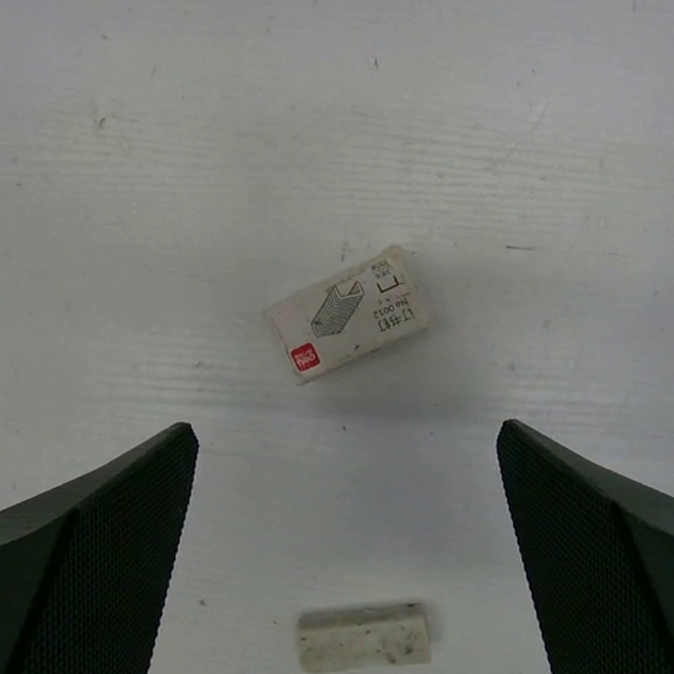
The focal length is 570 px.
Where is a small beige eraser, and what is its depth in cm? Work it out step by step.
Pixel: (345, 318)
Opposite edges: (285, 348), (414, 284)
Apparent size = √((414 − 285)² + (348 − 284)²) = 144 px
True size ≈ 5.0 cm
Distance from the camera = focal length × true size / apparent size = 570 × 5.0 / 144 = 19.8 cm
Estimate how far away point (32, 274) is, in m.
0.222
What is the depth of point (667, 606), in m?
0.072
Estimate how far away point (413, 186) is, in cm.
20.5
